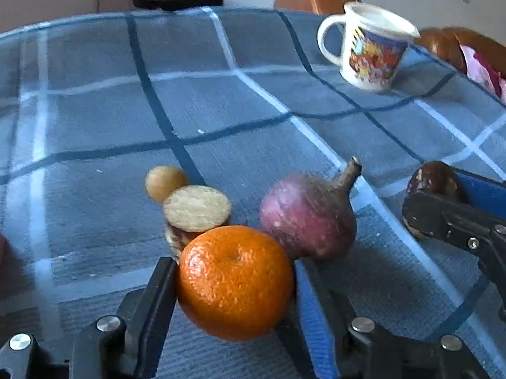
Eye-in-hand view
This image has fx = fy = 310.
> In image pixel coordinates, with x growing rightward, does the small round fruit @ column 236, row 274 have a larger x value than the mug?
no
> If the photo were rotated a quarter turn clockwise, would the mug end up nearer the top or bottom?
bottom
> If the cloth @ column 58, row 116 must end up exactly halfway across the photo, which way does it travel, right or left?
right
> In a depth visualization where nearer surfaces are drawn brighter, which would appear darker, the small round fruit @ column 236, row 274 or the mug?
the mug
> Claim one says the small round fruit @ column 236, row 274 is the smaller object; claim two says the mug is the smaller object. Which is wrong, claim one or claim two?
claim two
